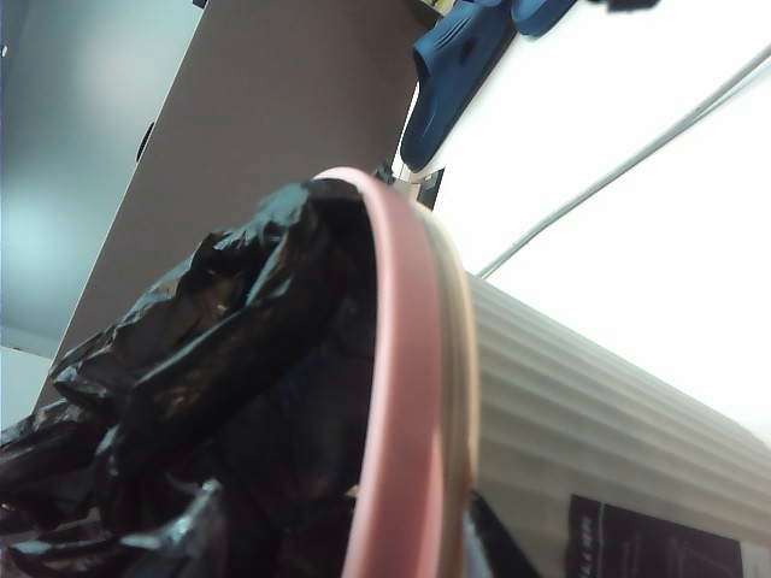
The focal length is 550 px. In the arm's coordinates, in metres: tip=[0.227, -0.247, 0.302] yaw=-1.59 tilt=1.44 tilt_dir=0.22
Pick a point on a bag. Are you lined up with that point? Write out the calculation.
Bag: pixel (218, 349)
Spot straight below the gripper: (445, 536)
Offset right in the picture ~ -0.021 m
Offset up in the picture ~ 0.039 m
Picture right, in the arm's axes = (cos(yaw), sin(yaw)) = (cos(-1.59), sin(-1.59)) = (-0.019, -1.000)
Picture up, in the arm's axes = (-sin(yaw), cos(yaw)) = (1.000, -0.019)
Move = offset right * picture right + offset up * picture up = -0.021 * (-0.019, -1.000) + 0.039 * (1.000, -0.019) = (0.039, 0.020) m
New position = tip + move = (0.227, -0.247) + (0.039, 0.020) = (0.266, -0.227) m
Length of the move = sqrt(0.039**2 + 0.020**2) = 0.044 m
Lined up (within 0.02 m)? 0.044 >= 0.02, so no
